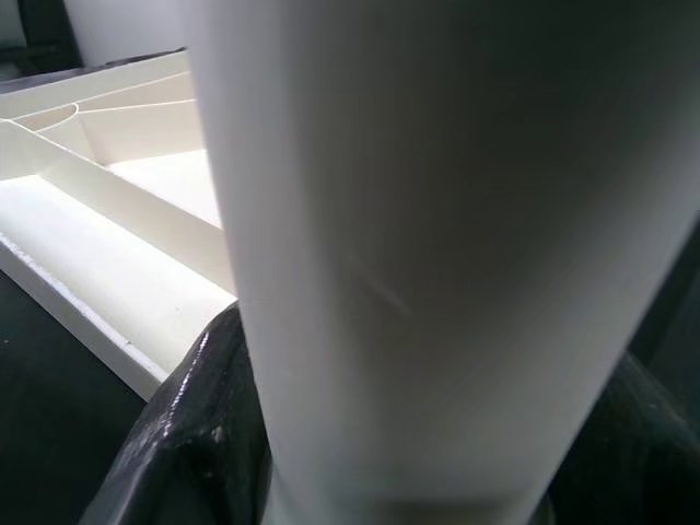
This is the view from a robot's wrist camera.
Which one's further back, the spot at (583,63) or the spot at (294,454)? spot at (294,454)
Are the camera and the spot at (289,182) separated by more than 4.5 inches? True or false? false
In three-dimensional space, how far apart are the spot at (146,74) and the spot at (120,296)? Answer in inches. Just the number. 9.4
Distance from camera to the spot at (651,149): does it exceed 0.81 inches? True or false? true
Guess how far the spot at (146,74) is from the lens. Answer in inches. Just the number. 12.6
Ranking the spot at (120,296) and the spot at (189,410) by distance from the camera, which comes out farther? spot at (120,296)
